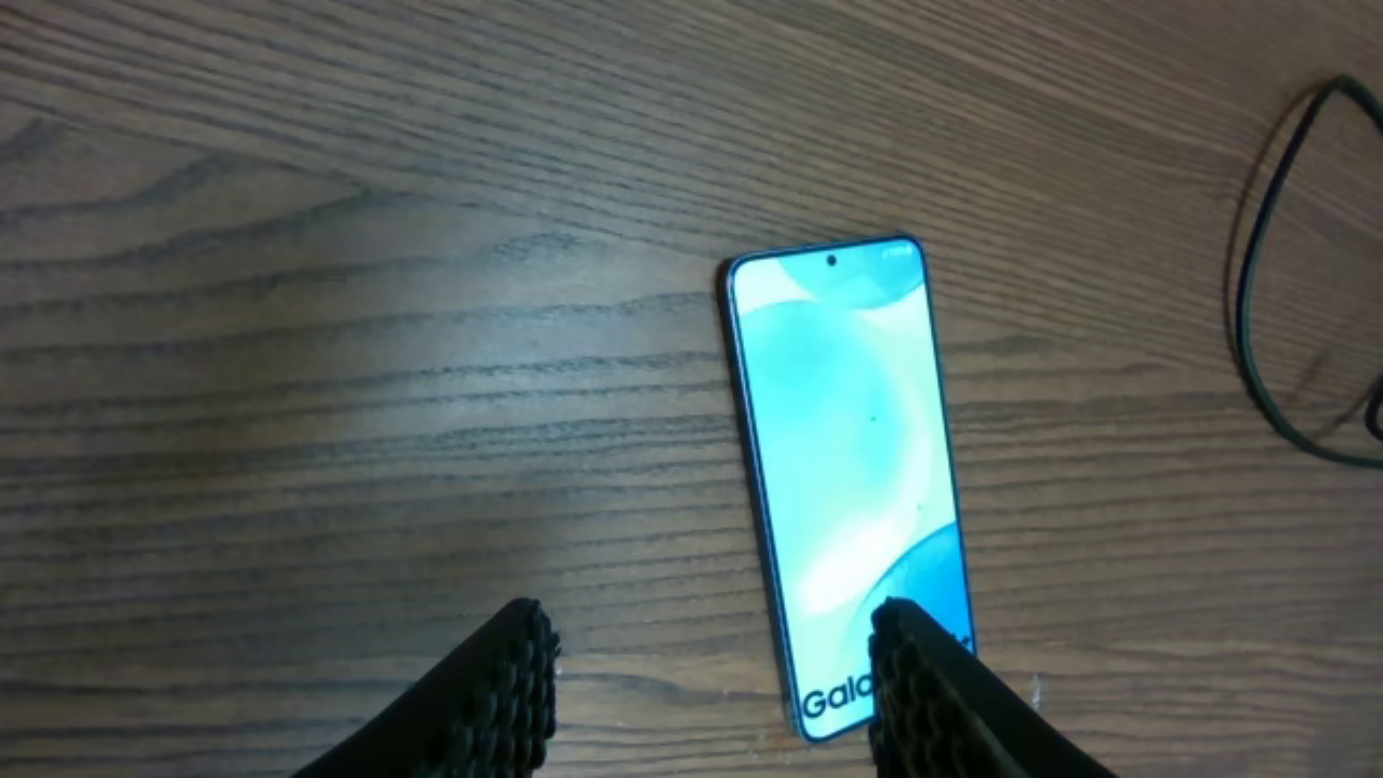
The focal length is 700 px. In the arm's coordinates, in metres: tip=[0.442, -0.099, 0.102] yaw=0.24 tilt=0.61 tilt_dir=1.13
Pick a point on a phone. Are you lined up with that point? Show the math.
Phone: at (841, 452)
Going straight down, the gripper lands at: (527, 509)
Offset right in the image: about 0.098 m
Offset up in the image: about 0.015 m
Image right, in the arm's axes = (cos(yaw), sin(yaw)) = (cos(0.24), sin(0.24)) = (0.971, 0.238)
Image up, in the arm's axes = (-sin(yaw), cos(yaw)) = (-0.238, 0.971)
Move = offset right * image right + offset up * image up = 0.098 * (0.971, 0.238) + 0.015 * (-0.238, 0.971) = (0.092, 0.038) m
Target = tip + move = (0.442, -0.099) + (0.092, 0.038) = (0.534, -0.061) m
Length of the move = sqrt(0.092^2 + 0.038^2) = 0.100 m
Lined up (within 0.02 m)? 0.100 >= 0.02, so no
